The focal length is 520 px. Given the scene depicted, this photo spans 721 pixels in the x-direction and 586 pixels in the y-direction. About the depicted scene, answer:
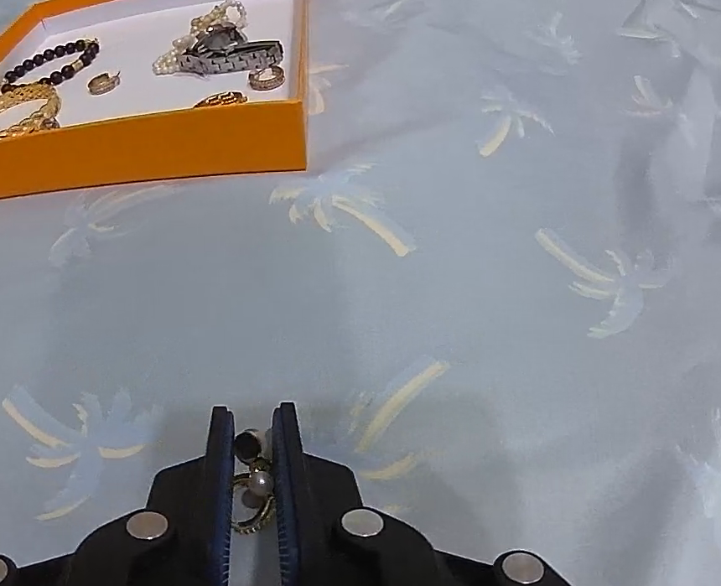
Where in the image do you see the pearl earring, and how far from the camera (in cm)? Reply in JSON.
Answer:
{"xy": [254, 493], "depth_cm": 11.7}

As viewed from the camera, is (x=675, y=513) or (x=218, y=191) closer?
(x=675, y=513)

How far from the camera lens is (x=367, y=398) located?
0.14 m

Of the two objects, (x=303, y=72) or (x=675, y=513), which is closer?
(x=675, y=513)

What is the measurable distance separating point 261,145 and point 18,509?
0.15m

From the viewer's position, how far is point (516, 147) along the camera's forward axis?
20.7cm

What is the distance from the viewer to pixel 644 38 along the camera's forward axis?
0.886 ft

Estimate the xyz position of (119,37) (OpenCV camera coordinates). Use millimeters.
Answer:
(-154, -175, 291)

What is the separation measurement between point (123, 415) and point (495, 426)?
0.331 feet

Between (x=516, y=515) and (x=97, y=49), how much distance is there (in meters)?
0.34

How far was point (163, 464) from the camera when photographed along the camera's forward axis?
12.2 cm

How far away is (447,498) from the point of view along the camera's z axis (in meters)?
0.12

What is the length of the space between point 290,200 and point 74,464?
0.12m

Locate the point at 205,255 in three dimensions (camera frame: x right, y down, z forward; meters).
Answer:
(-0.052, -0.013, 0.168)

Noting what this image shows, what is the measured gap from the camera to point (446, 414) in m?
0.13

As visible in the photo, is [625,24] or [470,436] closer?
[470,436]

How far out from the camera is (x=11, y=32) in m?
0.27

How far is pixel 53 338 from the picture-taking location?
0.14m
